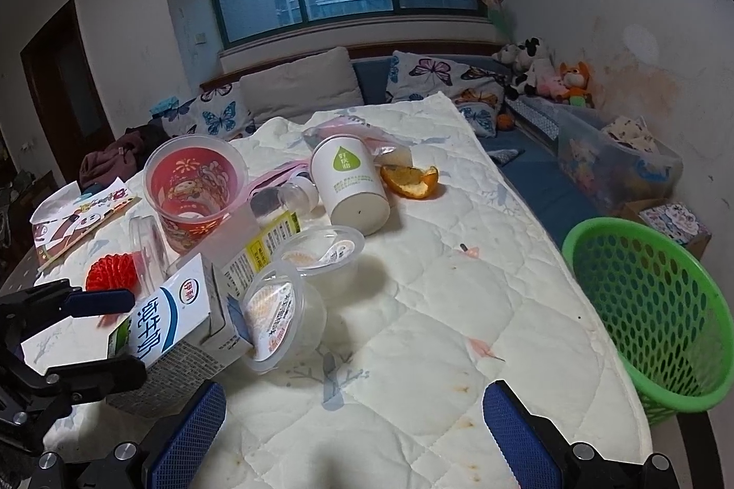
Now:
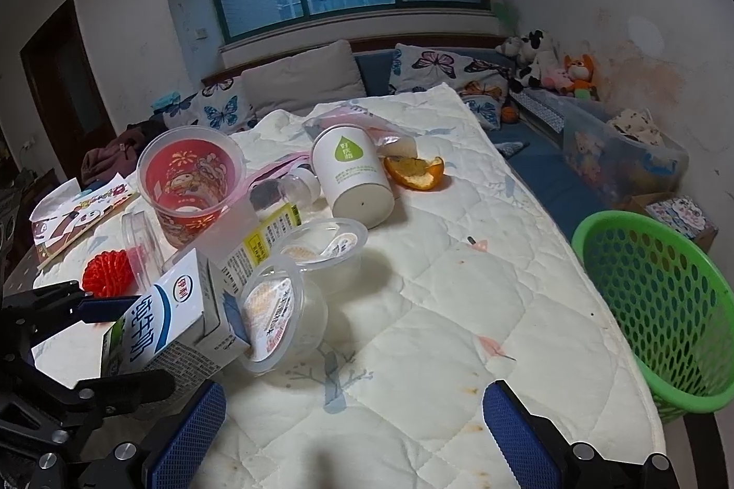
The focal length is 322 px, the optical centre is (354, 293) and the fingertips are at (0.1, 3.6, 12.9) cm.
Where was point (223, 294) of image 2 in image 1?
[227, 297]
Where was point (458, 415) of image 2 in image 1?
[449, 412]
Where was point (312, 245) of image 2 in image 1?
[311, 251]
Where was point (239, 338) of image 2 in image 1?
[243, 339]
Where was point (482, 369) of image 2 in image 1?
[472, 369]
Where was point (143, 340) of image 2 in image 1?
[150, 340]
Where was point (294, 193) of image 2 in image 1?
[293, 201]
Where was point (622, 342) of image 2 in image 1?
[608, 343]
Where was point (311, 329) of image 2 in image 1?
[310, 331]
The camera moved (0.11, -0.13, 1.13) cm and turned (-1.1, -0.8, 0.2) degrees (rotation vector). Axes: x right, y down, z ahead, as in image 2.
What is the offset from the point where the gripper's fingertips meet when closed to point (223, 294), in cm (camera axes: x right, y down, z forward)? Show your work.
Match in image 1: (227, 297)
Lens distortion: small
Without the rotation = (227, 297) rotated by (1.1, 0.8, -0.2) degrees = (232, 291)
Shift in x = 232 - 223 = 9 px, too small to triangulate
Estimated depth ≈ 18.0 cm
Right of the camera ≈ -7.7 cm
Down from the camera ≈ 0.1 cm
From the fingertips = (right, down, depth) - fingertips = (-7.7, 0.1, 18.0) - (0.1, 3.6, 12.9) = (-7.8, -3.5, 5.1) cm
Would closing now pinch that exact spot? no
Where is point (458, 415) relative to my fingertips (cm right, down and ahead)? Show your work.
Match in image 1: (449, 412)
Lens distortion: too large to triangulate
Estimated depth ≈ 15.4 cm
Right of the camera ≈ 5.5 cm
Down from the camera ≈ 6.4 cm
From the fingertips = (right, down, depth) - fingertips = (5.5, 6.4, 15.4) - (0.1, 3.6, 12.9) = (5.4, 2.8, 2.5) cm
Would closing now pinch that exact spot? no
